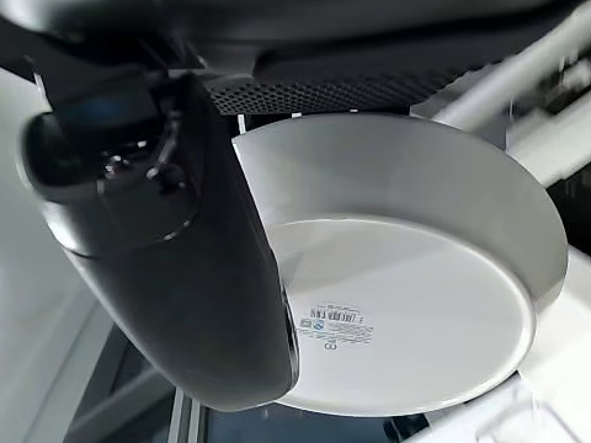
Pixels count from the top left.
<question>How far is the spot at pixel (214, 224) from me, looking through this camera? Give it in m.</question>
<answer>0.058</answer>
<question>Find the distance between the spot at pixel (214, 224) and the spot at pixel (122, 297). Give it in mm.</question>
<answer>22</answer>
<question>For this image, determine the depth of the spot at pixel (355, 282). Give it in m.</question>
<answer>0.139</answer>
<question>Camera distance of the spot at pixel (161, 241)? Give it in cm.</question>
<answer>5.6</answer>
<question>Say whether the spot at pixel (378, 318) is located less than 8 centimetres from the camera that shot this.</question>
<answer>no</answer>
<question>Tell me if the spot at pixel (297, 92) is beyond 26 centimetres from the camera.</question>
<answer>no</answer>
